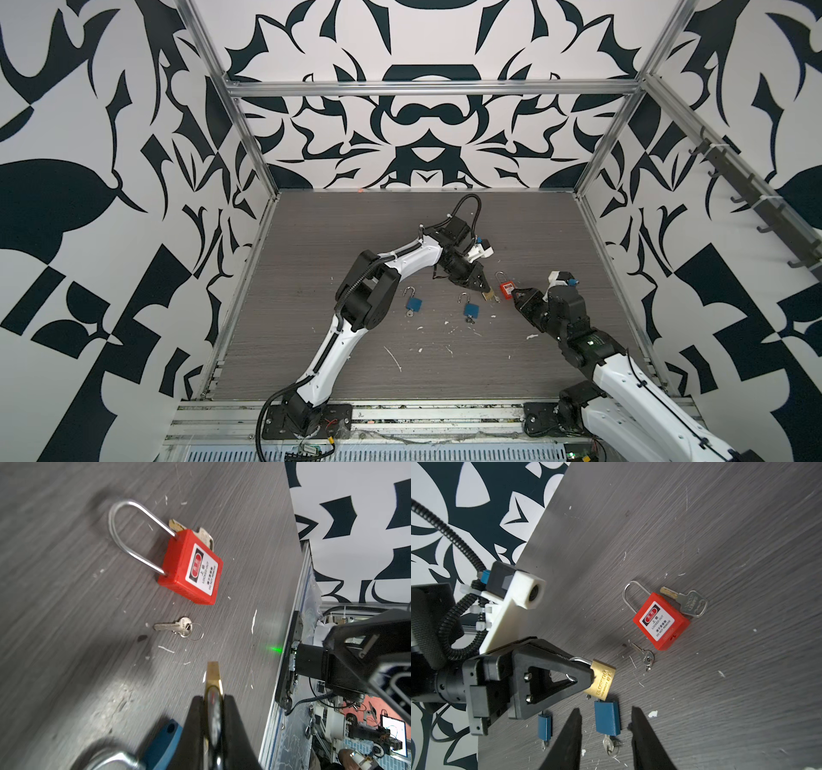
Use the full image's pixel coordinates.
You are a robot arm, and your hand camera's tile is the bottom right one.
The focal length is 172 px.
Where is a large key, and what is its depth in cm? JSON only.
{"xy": [692, 603], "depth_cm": 17.4}
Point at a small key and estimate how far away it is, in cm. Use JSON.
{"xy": [645, 654], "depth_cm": 20.3}
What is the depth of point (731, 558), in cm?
15.7
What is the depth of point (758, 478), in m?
0.151
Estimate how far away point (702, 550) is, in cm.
17.5
